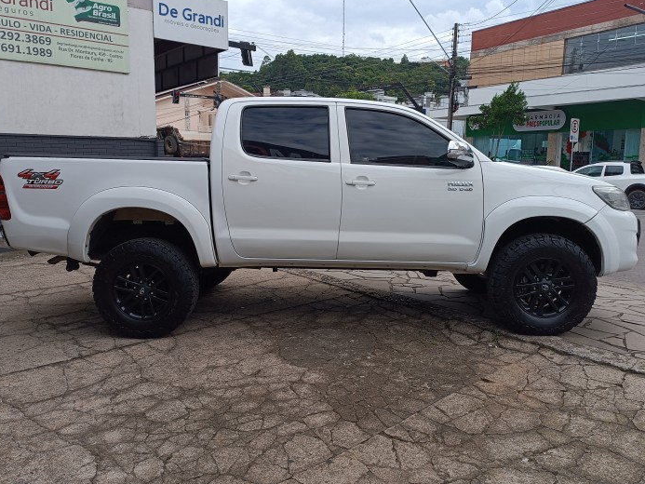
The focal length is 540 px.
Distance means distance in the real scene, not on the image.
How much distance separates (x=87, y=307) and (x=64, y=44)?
18.3 ft

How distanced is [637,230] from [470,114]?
31.4 metres

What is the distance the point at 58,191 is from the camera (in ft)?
14.4

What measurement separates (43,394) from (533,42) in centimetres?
3271

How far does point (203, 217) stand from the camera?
173 inches

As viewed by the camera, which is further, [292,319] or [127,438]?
[292,319]

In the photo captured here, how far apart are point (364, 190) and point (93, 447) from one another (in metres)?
2.60

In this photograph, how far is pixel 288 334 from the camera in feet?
15.2

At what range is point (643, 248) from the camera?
9904mm

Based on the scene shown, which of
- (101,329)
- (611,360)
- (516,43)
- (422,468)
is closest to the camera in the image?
(422,468)

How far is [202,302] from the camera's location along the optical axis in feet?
18.6

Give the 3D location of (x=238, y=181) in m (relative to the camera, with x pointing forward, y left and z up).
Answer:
(4.35, 0.67, 0.48)

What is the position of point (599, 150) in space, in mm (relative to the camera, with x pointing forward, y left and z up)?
(27813, -14359, 4748)

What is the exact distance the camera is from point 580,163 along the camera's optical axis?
28319 mm

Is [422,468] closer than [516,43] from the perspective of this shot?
Yes

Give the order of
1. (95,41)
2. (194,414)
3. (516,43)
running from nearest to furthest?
(194,414) < (95,41) < (516,43)

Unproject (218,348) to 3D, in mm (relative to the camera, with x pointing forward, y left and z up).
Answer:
(4331, 825, -843)

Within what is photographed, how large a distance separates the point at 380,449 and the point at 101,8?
29.9 feet

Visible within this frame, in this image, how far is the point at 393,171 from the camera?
4.38 m

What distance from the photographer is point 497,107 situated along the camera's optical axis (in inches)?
1128

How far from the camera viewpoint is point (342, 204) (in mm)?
4381

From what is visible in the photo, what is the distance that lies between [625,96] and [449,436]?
86.4ft

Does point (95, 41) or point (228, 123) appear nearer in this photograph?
point (228, 123)
